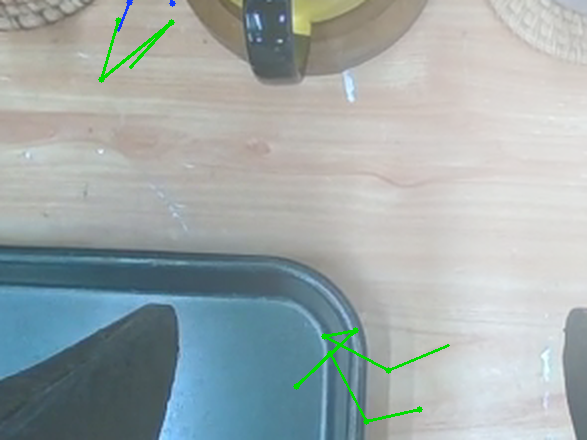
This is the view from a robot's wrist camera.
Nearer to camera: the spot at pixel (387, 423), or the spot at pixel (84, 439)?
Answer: The spot at pixel (84, 439).
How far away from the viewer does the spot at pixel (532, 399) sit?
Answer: Approx. 29.6 cm.
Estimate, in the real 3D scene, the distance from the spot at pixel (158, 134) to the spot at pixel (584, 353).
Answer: Approx. 22.8 cm.
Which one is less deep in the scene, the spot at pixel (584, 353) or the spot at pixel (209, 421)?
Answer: The spot at pixel (584, 353).
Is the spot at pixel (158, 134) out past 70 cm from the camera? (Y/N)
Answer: N.
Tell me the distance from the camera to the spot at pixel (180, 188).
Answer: Approx. 32.1 cm.
